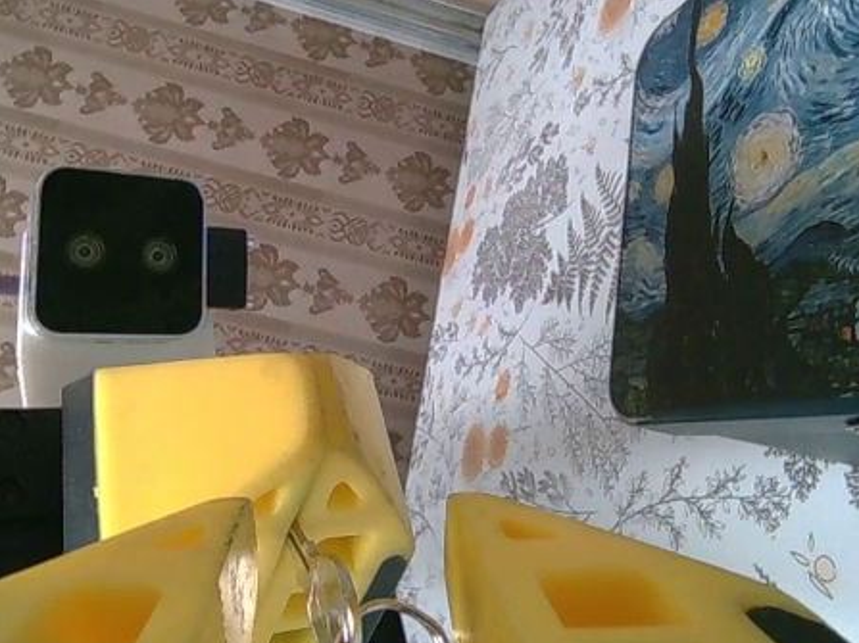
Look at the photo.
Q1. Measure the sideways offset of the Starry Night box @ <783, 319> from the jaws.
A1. Approximately 4in to the right.

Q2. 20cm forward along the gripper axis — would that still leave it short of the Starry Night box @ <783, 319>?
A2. nope

